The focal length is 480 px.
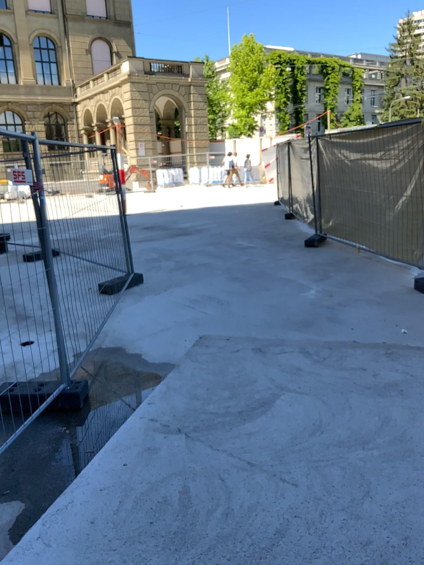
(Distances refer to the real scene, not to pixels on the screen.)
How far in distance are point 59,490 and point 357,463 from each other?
5.35 feet

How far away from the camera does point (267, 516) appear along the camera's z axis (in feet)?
6.95

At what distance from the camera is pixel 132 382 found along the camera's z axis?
394cm

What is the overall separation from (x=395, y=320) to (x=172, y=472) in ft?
10.2

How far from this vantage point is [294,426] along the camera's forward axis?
9.56 feet

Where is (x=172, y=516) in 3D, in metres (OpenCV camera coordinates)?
(-0.18, 1.06, 2.14)

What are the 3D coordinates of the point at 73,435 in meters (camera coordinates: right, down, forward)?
(-0.94, 1.03, 3.18)

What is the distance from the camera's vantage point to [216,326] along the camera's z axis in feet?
16.1

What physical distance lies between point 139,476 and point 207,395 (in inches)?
40.7

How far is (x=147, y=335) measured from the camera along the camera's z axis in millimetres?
4828

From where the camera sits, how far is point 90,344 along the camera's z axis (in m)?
4.68

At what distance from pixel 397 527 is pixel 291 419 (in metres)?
1.03

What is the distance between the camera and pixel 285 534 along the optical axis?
2.00 metres

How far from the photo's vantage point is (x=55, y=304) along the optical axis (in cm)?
343

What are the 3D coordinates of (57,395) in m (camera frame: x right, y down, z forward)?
(-1.16, 0.85, 3.55)

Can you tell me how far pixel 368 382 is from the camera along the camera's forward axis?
137 inches

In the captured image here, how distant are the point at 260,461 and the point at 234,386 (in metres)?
1.01
